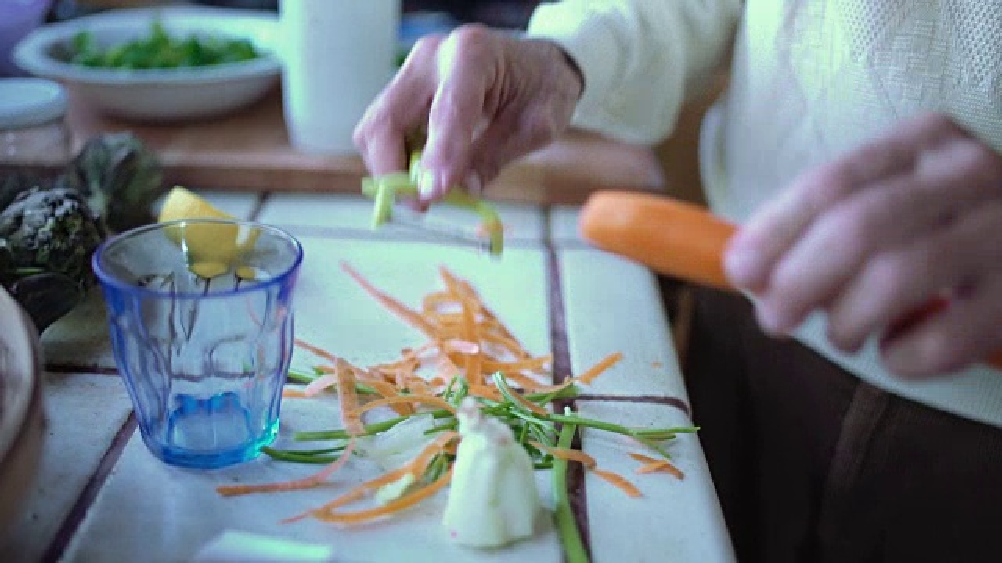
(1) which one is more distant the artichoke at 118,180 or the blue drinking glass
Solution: the artichoke
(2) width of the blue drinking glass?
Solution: about 0.091 meters
